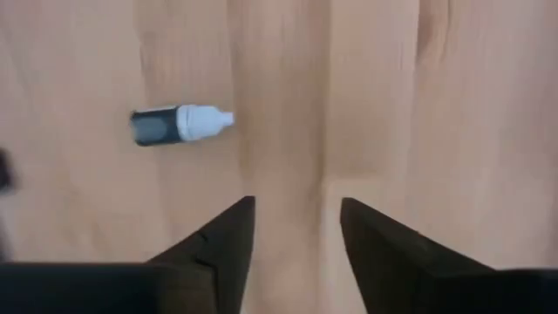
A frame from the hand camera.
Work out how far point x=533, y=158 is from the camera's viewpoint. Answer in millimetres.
152 millimetres

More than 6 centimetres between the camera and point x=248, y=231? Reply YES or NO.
YES

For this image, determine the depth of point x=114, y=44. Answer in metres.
0.143 metres

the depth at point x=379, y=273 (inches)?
2.9 inches

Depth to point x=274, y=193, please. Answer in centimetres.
16.1 centimetres

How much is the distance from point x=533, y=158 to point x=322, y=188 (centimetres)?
11.5 centimetres

